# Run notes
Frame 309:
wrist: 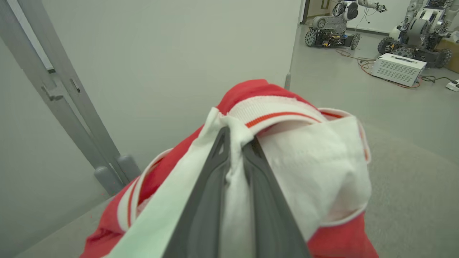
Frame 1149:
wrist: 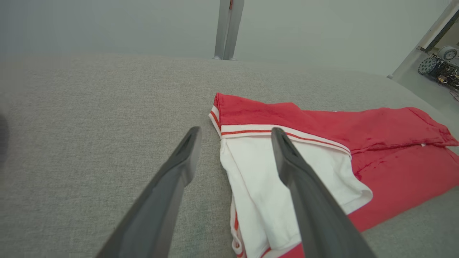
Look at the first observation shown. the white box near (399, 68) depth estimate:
1394 mm
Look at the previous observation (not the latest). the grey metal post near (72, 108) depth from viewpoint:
413 mm
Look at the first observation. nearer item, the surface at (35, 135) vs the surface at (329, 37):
the surface at (35, 135)
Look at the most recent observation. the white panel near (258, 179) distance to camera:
169 mm
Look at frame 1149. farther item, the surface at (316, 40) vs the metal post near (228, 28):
the surface at (316, 40)
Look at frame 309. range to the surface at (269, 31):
786 mm
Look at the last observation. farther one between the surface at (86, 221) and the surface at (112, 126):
the surface at (112, 126)
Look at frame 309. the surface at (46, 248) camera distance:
240 mm
